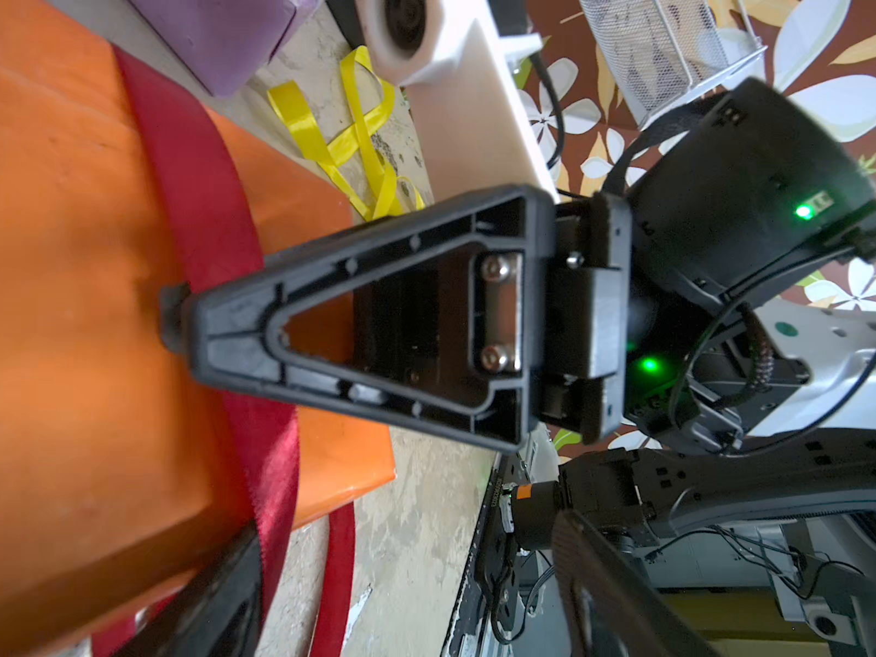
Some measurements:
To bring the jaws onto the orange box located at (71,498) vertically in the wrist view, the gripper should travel 3.1 centimeters up.
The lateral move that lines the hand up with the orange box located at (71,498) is 6.5 centimeters to the left.
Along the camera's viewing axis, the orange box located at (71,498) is 6.8 centimeters out.
